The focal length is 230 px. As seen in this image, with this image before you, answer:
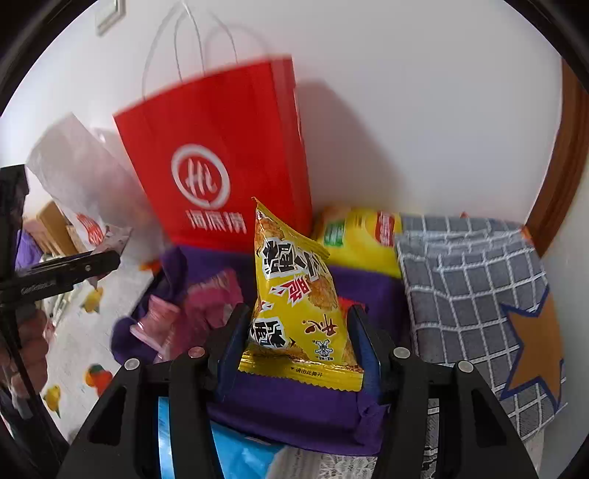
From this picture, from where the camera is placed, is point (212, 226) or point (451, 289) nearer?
point (451, 289)

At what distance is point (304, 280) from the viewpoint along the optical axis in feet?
0.36

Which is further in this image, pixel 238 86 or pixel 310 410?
pixel 310 410

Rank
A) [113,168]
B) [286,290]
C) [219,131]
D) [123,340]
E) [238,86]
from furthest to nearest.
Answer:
1. [113,168]
2. [123,340]
3. [219,131]
4. [238,86]
5. [286,290]

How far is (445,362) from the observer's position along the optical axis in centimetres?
16.6

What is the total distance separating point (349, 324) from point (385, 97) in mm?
274

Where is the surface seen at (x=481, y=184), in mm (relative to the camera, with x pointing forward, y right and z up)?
(271, 300, 107)

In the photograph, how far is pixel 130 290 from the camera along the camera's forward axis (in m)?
0.32

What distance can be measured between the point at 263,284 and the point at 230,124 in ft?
0.51

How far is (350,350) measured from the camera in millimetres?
97

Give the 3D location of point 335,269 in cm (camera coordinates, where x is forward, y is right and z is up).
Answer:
(28.0, 4.5, -2.5)

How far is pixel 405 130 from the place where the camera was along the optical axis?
0.25 meters

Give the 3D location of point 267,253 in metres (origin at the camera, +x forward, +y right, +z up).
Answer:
(0.114, -0.016, -0.002)

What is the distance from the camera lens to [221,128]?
182 millimetres

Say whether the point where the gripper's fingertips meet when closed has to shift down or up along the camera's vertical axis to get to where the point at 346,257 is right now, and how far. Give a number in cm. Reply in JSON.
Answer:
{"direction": "up", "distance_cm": 2.6}

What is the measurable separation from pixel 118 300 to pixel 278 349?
37.5 cm

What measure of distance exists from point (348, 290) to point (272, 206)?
13.6cm

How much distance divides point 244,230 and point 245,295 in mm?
87

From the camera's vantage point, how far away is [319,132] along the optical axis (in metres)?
0.28

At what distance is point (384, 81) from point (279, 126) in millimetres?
167

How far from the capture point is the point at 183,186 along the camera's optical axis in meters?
0.25

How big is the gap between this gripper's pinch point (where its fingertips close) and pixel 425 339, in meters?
0.14

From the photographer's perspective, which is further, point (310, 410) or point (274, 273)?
point (310, 410)

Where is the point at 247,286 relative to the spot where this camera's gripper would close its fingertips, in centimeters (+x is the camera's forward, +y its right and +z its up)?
(17.2, -7.1, -1.4)

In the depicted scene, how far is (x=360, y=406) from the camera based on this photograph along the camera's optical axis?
0.17 meters

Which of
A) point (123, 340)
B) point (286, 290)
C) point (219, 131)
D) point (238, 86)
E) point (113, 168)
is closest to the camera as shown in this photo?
point (286, 290)

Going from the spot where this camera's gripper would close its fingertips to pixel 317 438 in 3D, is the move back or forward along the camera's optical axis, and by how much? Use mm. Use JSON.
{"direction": "forward", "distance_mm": 21}
